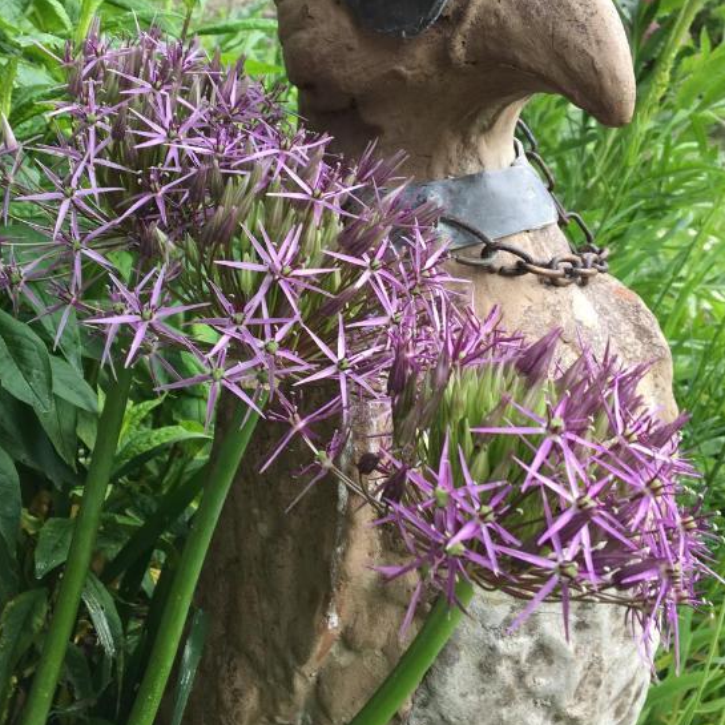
Which is further into the scene, the curved beak or the point at <502, 413>?
The curved beak
What's the distance from my viewpoint to the stone neck? [m]
Around 0.743 m
Estimate how far the stone neck at pixel <427, 135> lies from the curved beak at pixel <556, 11> in the physical scene. [m]
Around 0.087 m
